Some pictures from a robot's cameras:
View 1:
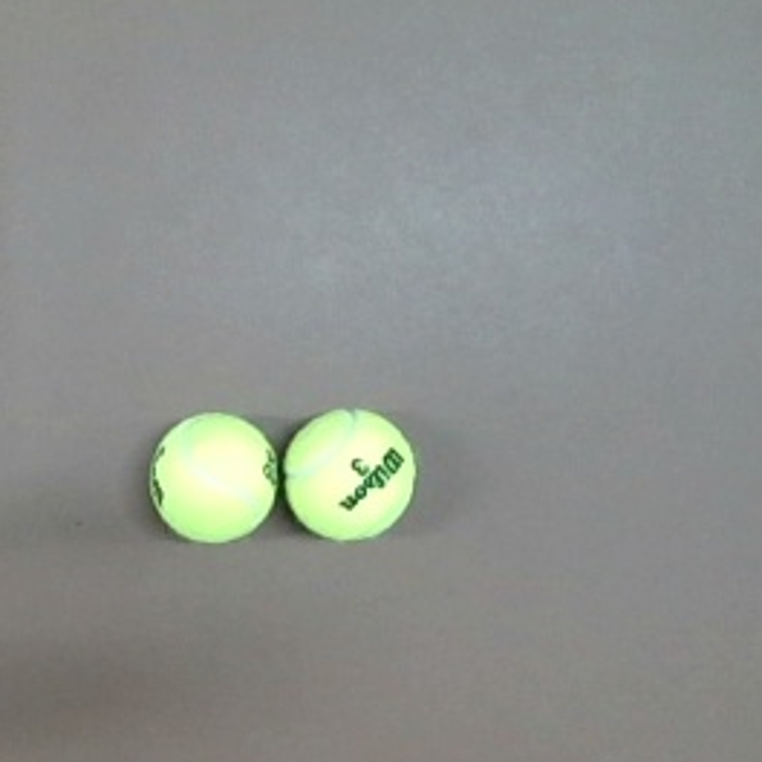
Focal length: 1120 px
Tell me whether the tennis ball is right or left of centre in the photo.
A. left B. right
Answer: A. left
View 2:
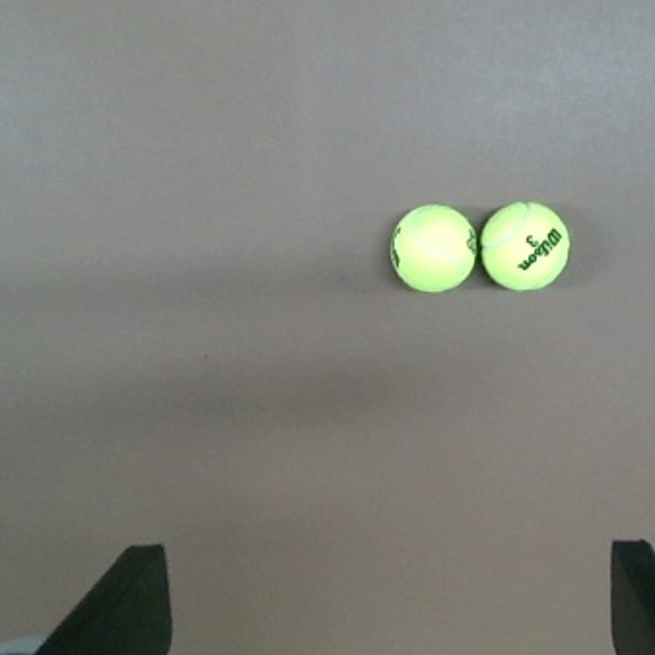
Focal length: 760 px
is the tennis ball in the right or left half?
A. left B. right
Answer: B. right
